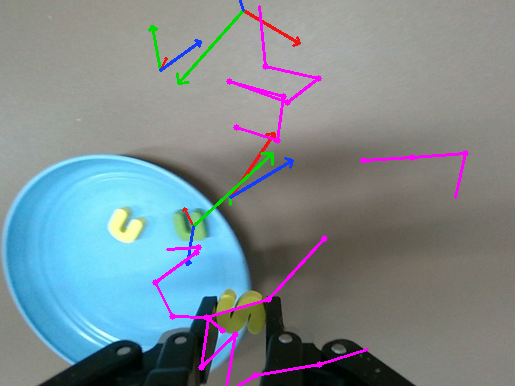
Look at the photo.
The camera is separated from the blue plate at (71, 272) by 265 mm.
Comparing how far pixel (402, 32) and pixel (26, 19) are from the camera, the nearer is pixel (402, 32).
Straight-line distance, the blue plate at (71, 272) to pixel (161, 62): 190 mm.
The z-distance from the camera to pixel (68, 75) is 226 mm.
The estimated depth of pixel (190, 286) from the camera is 252 mm.
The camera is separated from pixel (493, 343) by 235 mm.
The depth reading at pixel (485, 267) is 220 mm.
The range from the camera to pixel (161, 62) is 215 mm.
